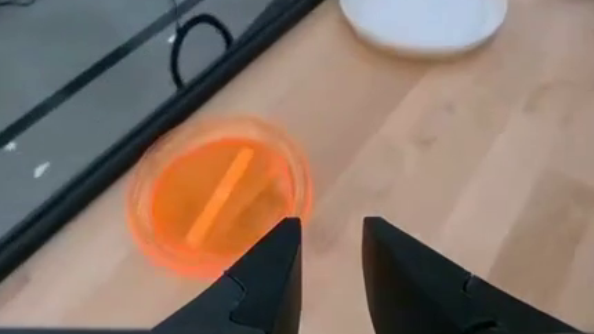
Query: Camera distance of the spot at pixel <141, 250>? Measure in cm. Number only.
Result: 35.8
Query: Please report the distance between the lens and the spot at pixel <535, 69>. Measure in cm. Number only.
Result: 46.0
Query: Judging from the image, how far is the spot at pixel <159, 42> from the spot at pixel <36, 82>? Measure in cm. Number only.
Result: 50.7
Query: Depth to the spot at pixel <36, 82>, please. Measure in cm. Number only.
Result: 175.5
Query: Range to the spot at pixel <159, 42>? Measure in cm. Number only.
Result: 185.1
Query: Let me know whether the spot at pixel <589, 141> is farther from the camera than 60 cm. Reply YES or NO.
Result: NO
